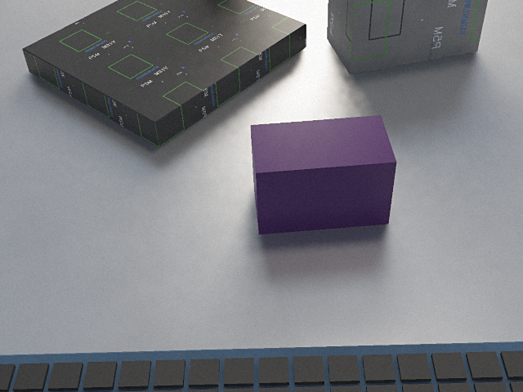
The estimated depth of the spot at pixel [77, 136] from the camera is 22 in.
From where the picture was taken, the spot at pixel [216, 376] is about 15 in away.
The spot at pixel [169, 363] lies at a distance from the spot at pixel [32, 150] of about 10 in.
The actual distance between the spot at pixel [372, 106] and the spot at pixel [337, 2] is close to 4 in.
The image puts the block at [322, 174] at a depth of 18 in.
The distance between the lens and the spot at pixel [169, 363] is 15 in.
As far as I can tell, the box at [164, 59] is 23 in from the camera.
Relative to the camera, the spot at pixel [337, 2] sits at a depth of 24 in.
